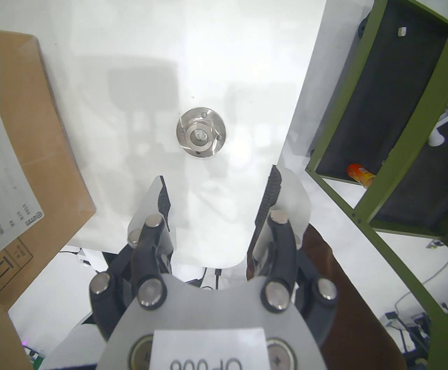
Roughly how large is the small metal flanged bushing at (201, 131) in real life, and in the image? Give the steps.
Physical size ~ 5.4 cm
Endpoints: (201, 107), (201, 157)
Apparent size = 157 - 107 = 50 px
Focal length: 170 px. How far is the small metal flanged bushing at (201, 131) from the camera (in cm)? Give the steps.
Depth = focal length * physical size / apparent size = 170 * 5.4 / 50 = 18.4 cm
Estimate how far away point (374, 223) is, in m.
0.455
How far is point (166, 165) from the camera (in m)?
0.218
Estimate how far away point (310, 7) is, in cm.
13.2
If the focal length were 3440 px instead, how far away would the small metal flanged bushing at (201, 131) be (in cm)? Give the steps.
Depth = focal length * physical size / apparent size = 3440 * 5.4 / 50 = 371.5 cm
